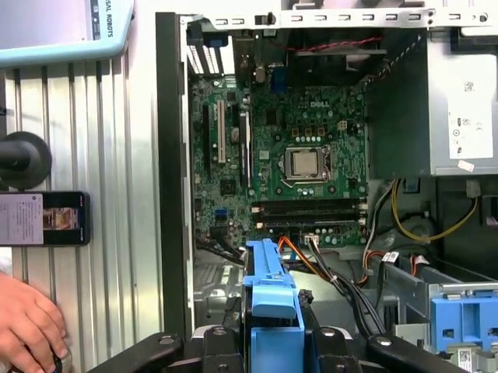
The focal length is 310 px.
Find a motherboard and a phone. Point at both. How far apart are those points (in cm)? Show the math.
Motherboard: at (278, 157), depth: about 43.2 cm
Phone: at (35, 217), depth: about 43.3 cm
Difference across the image: about 35.6 cm
Depth difference = 43.3 - 43.2 = 0.1 cm
Total distance = sqrt(difference across the image^2 + depth difference^2) = sqrt(35.6^2 + 0.1^2) = 35.6 cm
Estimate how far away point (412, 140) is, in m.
0.33
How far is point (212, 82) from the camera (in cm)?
43.2
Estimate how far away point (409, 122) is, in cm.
33.0
